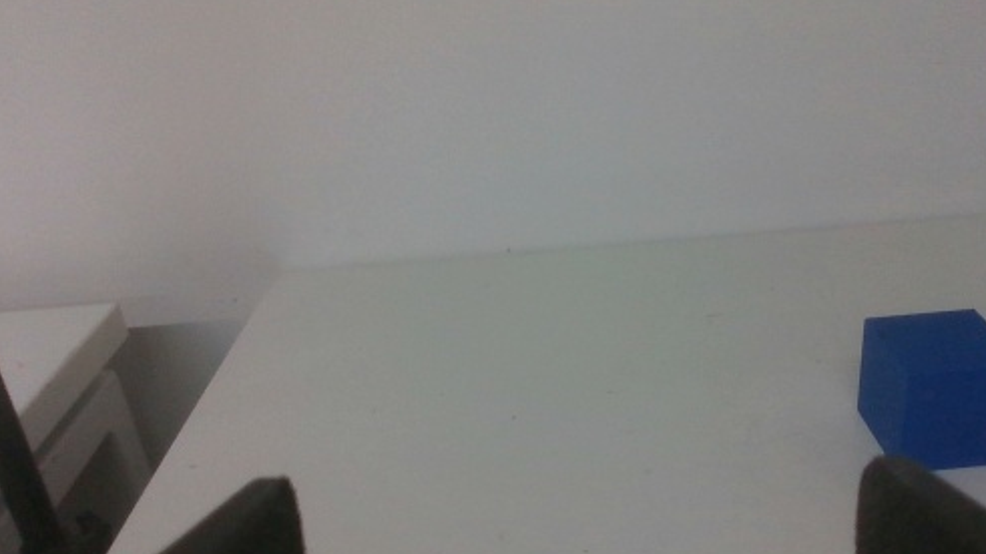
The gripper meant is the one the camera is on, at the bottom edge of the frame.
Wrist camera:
The distance from the fingertips to the blue cube is 29.6 cm.
